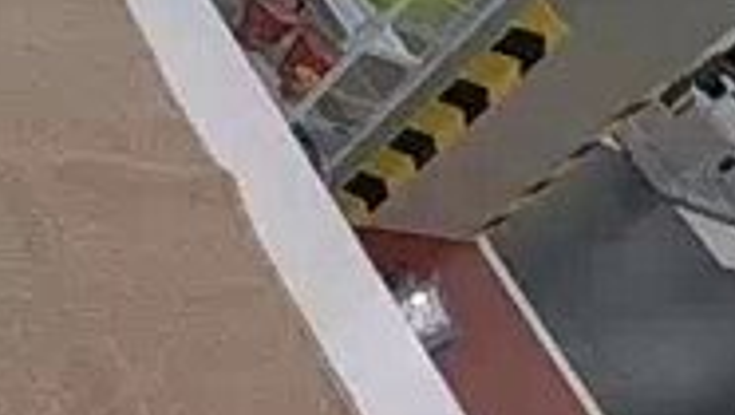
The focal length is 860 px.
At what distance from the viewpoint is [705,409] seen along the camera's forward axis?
3955 millimetres

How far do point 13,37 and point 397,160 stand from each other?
2.025 metres

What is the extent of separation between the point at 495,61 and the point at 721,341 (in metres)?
3.215

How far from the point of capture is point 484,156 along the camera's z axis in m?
2.676

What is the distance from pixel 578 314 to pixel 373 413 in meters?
3.247

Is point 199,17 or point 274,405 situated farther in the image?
point 199,17

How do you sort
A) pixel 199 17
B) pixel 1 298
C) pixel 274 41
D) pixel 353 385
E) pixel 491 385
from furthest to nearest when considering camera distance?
pixel 491 385, pixel 274 41, pixel 199 17, pixel 353 385, pixel 1 298

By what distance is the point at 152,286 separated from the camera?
0.421 metres

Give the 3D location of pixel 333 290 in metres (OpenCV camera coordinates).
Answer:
(-0.023, 0.053, 0.547)

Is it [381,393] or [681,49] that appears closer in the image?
[381,393]

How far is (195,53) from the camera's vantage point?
2.072ft

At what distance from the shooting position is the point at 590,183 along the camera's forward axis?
5.274 meters

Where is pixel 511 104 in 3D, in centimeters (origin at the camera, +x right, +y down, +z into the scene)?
(38.4, -27.9, 250.9)

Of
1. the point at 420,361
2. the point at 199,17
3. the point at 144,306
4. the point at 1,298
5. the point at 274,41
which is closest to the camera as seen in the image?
the point at 1,298

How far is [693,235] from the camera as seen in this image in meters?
6.360

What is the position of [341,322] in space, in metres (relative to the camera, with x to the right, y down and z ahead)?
(-0.017, 0.071, 0.528)

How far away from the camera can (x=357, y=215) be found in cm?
257.4

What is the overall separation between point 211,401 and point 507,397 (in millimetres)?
2288

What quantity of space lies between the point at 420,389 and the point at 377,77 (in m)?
1.796

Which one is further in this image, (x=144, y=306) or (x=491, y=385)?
(x=491, y=385)

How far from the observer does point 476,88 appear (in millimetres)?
2368

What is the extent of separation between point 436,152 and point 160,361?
211.2cm

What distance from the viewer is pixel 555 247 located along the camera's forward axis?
3.979 m
